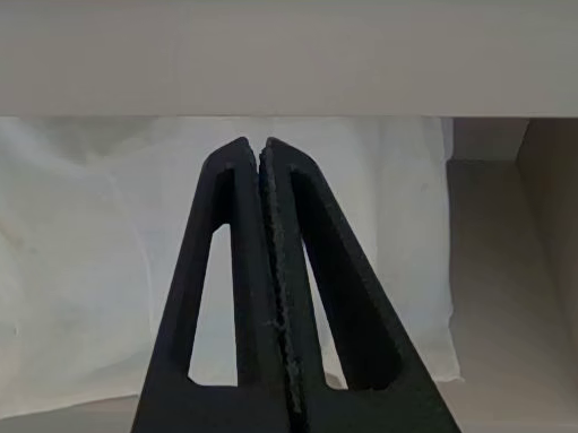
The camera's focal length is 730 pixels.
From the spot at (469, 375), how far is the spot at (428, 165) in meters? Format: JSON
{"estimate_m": 0.247}
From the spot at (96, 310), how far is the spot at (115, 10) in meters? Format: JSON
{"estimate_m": 0.383}
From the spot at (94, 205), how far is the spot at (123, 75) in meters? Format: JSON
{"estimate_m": 0.243}
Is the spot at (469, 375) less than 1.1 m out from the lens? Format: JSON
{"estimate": true}
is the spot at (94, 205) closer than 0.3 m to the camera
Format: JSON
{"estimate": false}
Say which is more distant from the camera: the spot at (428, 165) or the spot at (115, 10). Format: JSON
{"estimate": "spot at (428, 165)"}
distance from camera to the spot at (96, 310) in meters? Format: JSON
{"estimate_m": 0.670}
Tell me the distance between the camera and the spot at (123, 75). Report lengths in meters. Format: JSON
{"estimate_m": 0.383}
